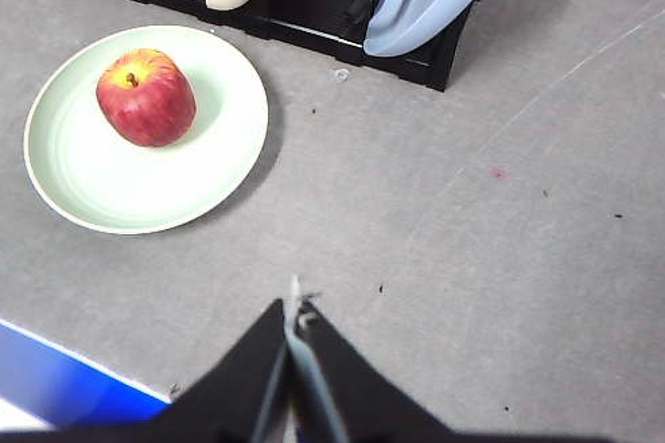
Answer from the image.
What's the minimum gripper opening that fits around the plate?
a) 12.2 cm
b) 20.0 cm
Answer: b
How far away from the viewer does the plate sit?
a) 30.8 cm
b) 50.3 cm
c) 18.9 cm
d) 82.1 cm
Answer: b
